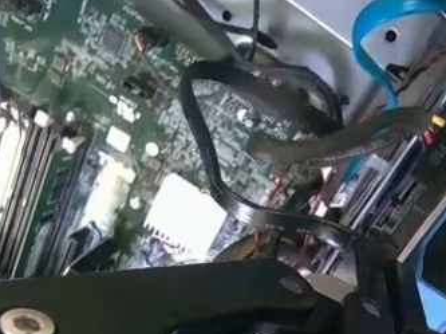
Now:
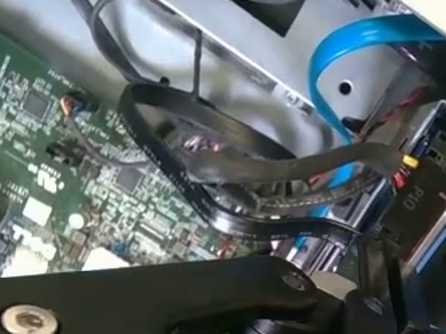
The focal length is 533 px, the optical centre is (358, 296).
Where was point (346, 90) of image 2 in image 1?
[391, 38]
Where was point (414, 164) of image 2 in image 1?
[442, 123]
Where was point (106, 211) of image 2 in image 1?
[177, 139]
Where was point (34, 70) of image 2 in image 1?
[110, 6]
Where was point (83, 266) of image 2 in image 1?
[158, 190]
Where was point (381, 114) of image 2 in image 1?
[424, 60]
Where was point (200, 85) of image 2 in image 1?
[259, 19]
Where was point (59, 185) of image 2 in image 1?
[136, 115]
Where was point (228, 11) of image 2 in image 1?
out of view
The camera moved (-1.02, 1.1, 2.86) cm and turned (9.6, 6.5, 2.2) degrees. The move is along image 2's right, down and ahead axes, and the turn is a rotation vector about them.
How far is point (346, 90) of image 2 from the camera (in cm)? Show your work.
Same point in image 1: (391, 38)
Lens distortion: small
Corrected for the turn = (391, 38) rotated by (-9.6, -6.5, -2.2) degrees = (323, 141)
Shift in y = 141 − 90 = 51 px
Pixels from centre = 141 − 296 = -155 px
Depth = (focal length × move down − pixels from centre × move ahead) / shift = (533 × 1.1 − (-155) × 2.86) / 51 = (586.3 − (-443.3)) / 51 = 1029.6 / 51 = 20.2 cm
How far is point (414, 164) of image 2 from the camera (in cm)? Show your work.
Same point in image 1: (442, 123)
Lens distortion: small
Corrected for the turn = (442, 123) rotated by (-9.6, -6.5, -2.2) degrees = (374, 217)
Shift in y = 217 − 164 = 53 px
Pixels from centre = 217 − 296 = -79 px
Depth = (focal length × move down − pixels from centre × move ahead) / shift = (533 × 1.1 − (-79) × 2.86) / 53 = (586.3 − (-225.94)) / 53 = 812.24 / 53 = 15.3 cm
